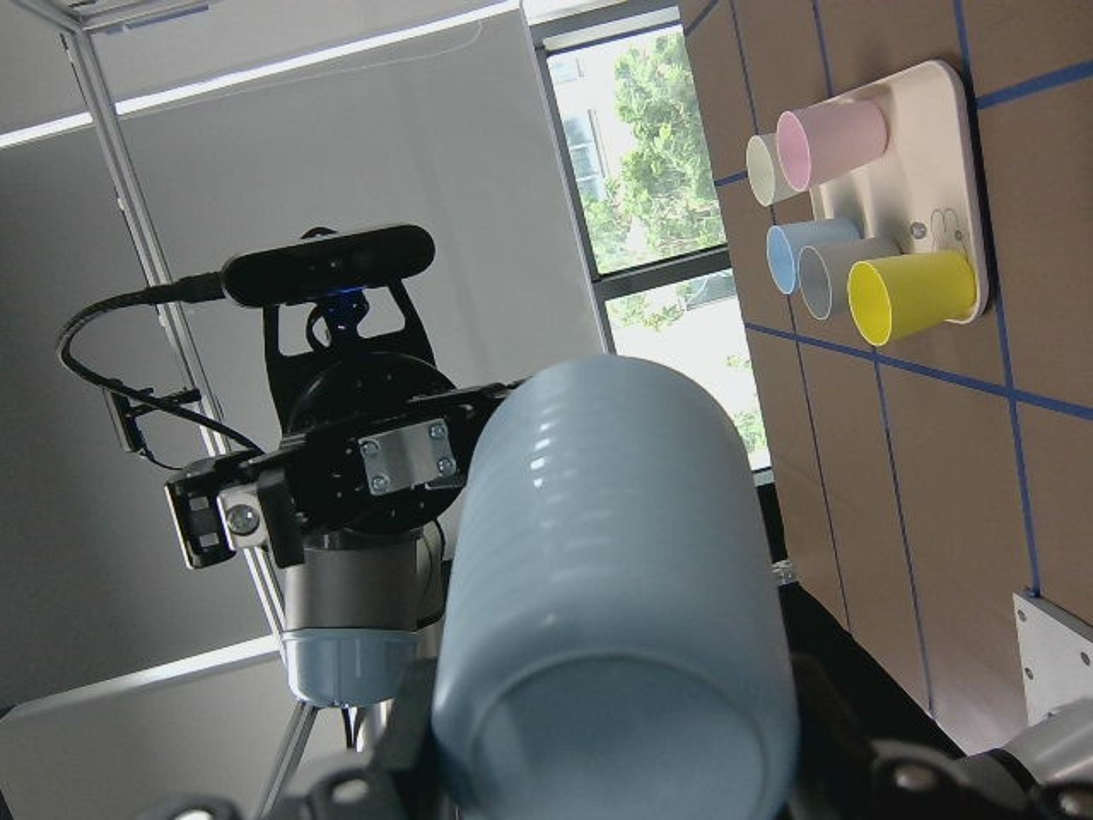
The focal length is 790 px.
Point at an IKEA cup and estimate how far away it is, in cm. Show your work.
Location: (900, 294)
Edges: (900, 256), (925, 329)
Size in pixels = √((925 - 900)² + (329 - 256)²) = 77 px
Actual size ≈ 6.5 cm
Depth = focal length · actual size / size in pixels = 790 · 6.5 / 77 = 66.7 cm
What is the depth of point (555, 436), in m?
0.144
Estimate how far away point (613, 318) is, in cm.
233.5
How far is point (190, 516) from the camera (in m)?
0.229
